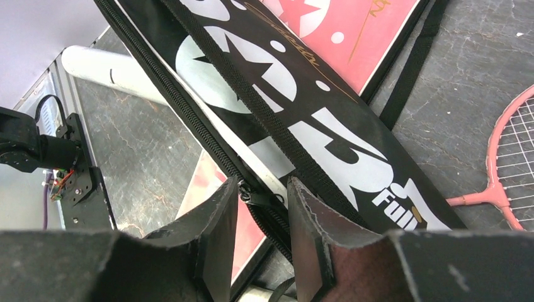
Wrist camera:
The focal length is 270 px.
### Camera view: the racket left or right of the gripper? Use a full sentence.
The racket lies to the gripper's right.

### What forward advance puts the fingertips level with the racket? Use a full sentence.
In the gripper's forward direction, the gap from the tips to the racket measures 4.2 cm.

